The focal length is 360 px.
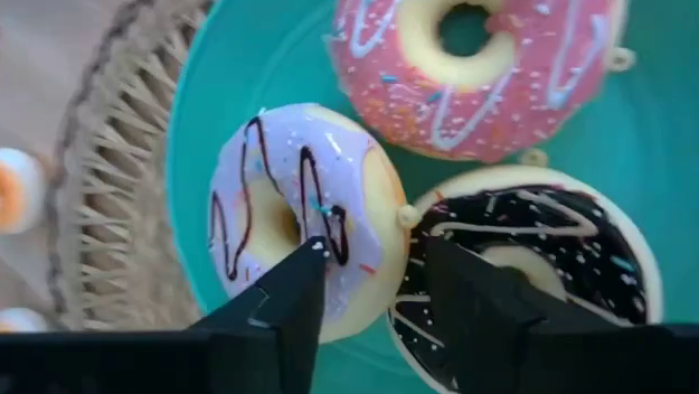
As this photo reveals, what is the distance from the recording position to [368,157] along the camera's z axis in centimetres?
9.5

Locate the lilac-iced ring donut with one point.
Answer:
(300, 213)

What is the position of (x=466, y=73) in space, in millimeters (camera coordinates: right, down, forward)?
(31, -33, 96)

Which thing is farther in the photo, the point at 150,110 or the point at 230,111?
the point at 150,110

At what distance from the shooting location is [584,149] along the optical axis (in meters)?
0.125

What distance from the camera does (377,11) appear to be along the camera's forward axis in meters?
0.098

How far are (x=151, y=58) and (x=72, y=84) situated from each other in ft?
0.188

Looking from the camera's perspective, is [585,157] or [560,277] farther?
[585,157]

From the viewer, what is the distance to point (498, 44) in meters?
0.096

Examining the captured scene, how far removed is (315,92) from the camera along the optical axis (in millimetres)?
133

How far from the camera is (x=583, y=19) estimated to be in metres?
0.085

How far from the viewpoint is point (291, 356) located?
65mm

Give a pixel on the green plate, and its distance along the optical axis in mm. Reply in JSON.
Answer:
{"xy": [205, 140], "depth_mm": 136}

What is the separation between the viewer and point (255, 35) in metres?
0.126

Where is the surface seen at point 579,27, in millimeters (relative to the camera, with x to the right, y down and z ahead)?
(55, -41, 86)

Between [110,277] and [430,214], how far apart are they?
180 mm

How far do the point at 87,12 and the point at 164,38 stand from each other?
5.4cm

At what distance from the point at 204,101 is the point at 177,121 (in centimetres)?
1.2

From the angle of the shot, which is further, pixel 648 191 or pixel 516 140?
pixel 648 191
